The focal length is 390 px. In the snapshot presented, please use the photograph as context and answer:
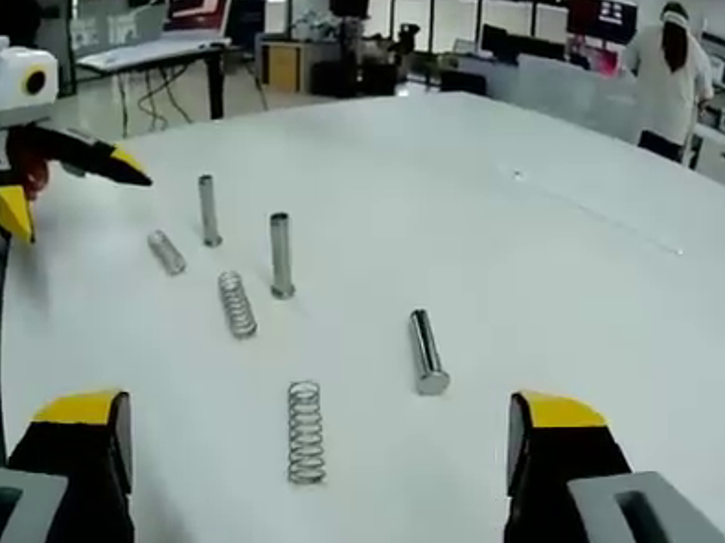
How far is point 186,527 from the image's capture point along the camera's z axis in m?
0.126

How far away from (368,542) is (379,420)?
65 millimetres

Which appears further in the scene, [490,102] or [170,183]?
[490,102]

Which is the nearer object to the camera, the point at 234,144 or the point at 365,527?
the point at 365,527

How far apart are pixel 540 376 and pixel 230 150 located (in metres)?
0.496

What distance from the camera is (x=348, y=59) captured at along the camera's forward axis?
4.290 meters

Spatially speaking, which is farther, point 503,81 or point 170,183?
point 503,81

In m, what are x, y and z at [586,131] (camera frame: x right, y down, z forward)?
(0.641, -0.365, 0.916)

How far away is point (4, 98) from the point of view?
0.174m

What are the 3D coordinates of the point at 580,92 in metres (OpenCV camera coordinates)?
(0.696, -0.518, 0.981)

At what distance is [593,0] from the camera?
8.991 feet

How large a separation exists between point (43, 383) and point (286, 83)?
5.031 metres

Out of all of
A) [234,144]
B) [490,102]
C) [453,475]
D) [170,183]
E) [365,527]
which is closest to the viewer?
[365,527]

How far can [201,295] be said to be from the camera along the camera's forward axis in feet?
0.835

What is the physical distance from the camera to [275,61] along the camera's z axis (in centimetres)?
445.3

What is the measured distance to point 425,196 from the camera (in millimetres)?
425

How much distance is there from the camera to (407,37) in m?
4.540

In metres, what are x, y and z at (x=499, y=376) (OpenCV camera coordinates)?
(0.082, 0.062, 0.216)

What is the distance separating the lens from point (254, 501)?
0.143m

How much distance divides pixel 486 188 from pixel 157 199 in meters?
0.387

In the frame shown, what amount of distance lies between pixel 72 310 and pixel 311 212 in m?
0.234

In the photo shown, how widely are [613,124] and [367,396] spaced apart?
1161 millimetres

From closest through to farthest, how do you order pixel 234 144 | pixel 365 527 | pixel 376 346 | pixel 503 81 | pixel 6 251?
pixel 365 527
pixel 376 346
pixel 6 251
pixel 234 144
pixel 503 81
